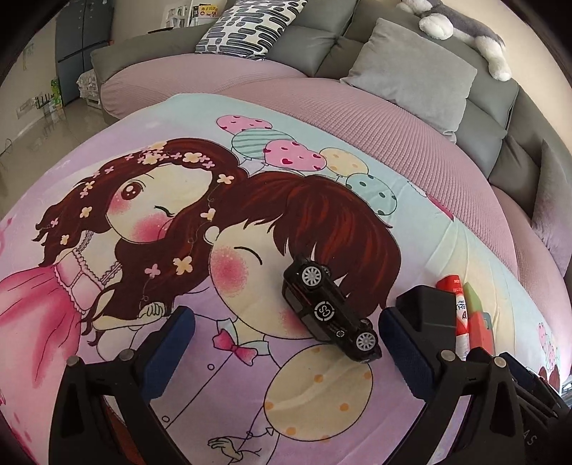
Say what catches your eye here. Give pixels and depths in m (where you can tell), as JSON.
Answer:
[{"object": "plush dog", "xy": [461, 32]}, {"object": "red bottle", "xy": [459, 314]}, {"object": "black charger", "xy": [427, 309], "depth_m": 0.113}, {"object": "black toy car", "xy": [331, 311], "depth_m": 0.104}]

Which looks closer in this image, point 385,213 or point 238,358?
point 238,358

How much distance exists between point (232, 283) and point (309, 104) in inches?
14.69

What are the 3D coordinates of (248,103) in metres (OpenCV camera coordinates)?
(-0.058, -0.231, 0.298)

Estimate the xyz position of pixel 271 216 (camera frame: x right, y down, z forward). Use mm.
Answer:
(-9, -22, 157)

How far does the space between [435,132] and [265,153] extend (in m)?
0.56

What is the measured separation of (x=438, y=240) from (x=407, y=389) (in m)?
0.15

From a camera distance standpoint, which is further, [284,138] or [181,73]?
[181,73]

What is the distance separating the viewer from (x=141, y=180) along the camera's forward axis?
152mm

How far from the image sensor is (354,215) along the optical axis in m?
0.18

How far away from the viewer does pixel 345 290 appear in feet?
0.46

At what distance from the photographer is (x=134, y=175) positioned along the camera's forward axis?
15.3 cm

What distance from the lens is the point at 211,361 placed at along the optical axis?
10.4 cm

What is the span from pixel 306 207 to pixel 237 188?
5.5cm

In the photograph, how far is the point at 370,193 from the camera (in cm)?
19.9

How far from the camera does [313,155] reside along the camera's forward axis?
216 mm

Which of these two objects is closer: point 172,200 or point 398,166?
point 172,200

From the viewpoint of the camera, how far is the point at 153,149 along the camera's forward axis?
6.85 inches
